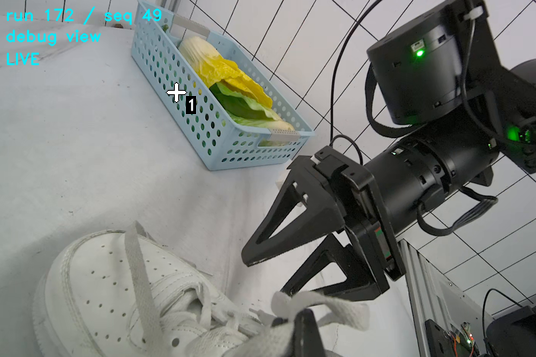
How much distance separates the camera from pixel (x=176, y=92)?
362 millimeters
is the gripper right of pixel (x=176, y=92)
yes
